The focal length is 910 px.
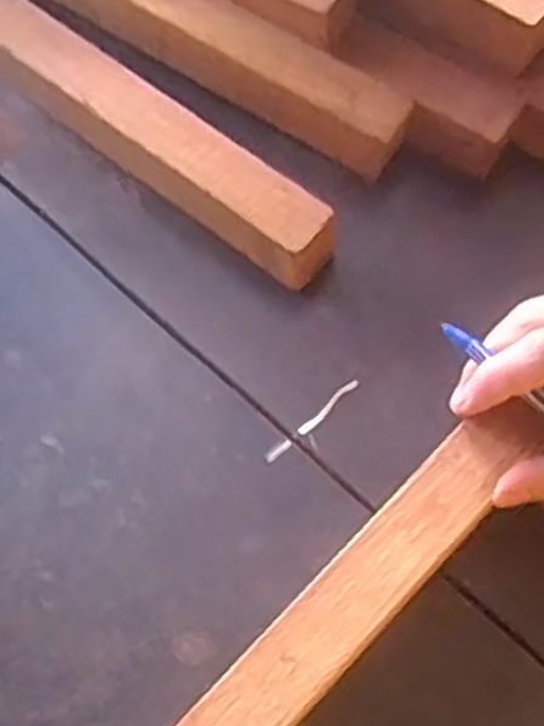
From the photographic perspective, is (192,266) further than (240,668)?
Yes

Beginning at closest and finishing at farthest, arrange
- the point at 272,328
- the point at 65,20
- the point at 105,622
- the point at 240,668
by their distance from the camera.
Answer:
the point at 240,668, the point at 105,622, the point at 272,328, the point at 65,20

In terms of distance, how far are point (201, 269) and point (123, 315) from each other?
0.047 meters

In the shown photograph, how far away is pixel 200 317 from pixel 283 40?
0.488 feet

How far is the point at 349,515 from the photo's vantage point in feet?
1.322

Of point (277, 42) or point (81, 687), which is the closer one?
point (81, 687)

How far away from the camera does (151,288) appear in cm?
45.5

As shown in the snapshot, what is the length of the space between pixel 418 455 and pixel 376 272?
105 millimetres

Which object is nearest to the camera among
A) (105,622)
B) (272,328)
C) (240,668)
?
(240,668)

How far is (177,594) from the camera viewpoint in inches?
15.19

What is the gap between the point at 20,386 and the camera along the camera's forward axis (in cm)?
43.0

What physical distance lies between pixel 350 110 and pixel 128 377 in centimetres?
17.5

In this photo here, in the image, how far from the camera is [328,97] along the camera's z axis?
473mm

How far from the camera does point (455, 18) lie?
479 millimetres

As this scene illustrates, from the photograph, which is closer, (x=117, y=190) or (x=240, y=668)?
(x=240, y=668)

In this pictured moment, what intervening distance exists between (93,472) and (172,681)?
0.100 metres

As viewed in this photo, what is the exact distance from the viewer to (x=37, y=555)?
39.0cm

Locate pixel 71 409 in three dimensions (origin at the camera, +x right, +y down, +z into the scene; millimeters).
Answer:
(-94, 22, 424)

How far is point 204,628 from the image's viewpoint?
0.382 meters

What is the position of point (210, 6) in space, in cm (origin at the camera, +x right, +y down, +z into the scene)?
(-3.1, -17.8, 48.2)

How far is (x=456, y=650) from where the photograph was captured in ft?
1.229

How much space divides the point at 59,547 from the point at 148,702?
3.06 inches

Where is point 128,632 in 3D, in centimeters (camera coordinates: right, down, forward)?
(-6.1, 11.6, 37.9)
